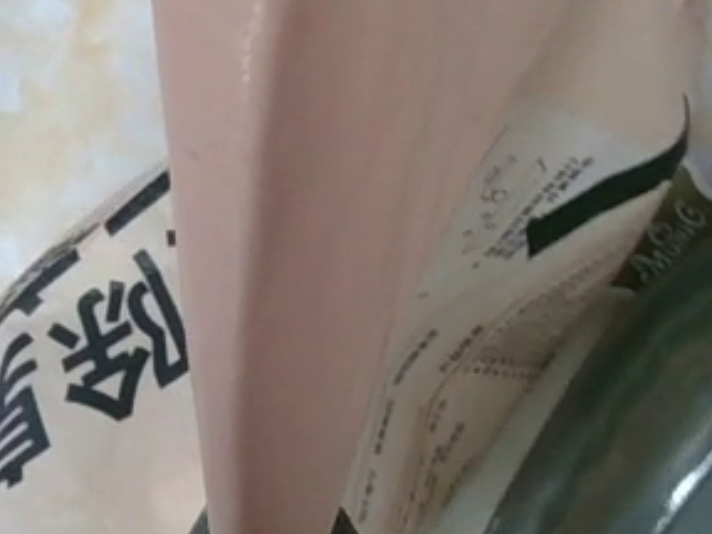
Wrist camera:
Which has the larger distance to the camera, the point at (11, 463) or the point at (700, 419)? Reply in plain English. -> That would be the point at (700, 419).
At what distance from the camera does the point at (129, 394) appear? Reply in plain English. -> Roughly 17.2 cm.
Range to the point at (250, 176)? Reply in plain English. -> Around 9.7 cm.
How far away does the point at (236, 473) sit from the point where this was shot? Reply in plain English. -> 10.0 cm.
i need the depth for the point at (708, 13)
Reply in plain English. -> It's roughly 32.9 cm from the lens.
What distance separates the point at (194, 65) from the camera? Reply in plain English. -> I'd estimate 9.8 cm.
